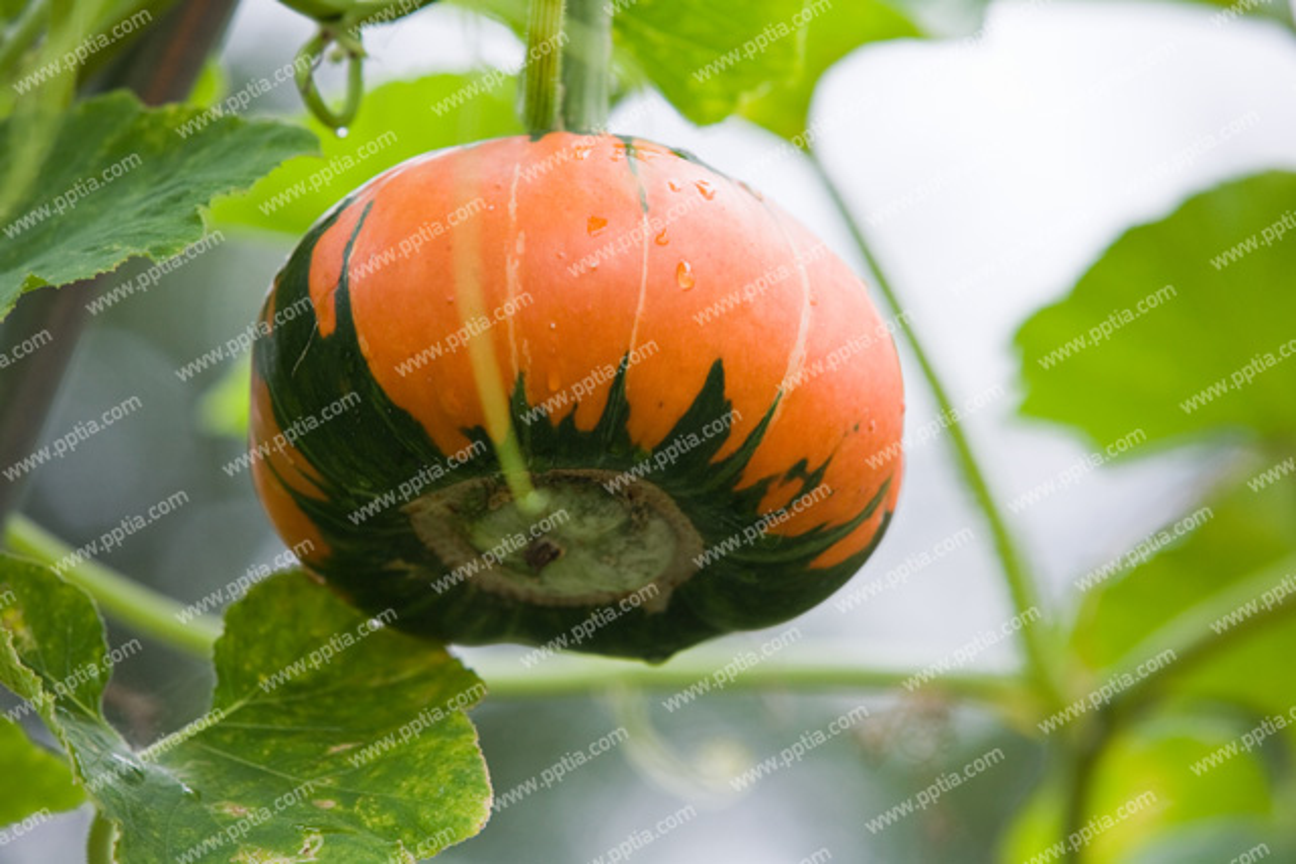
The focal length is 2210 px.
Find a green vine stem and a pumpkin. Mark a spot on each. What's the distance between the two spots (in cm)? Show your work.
Green vine stem: at (964, 464), depth: about 65.3 cm
Pumpkin: at (586, 387), depth: about 44.5 cm
Offset across the image: about 10.7 cm
Depth offset = 65.3 - 44.5 = 20.8 cm
Distance = sqrt(offset across the image^2 + depth offset^2) = sqrt(10.7^2 + 20.8^2) = 23.4 cm
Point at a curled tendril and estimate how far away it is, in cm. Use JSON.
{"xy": [353, 75], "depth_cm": 49.3}
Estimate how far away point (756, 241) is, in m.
0.460
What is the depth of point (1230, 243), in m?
0.809
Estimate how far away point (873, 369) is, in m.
0.472
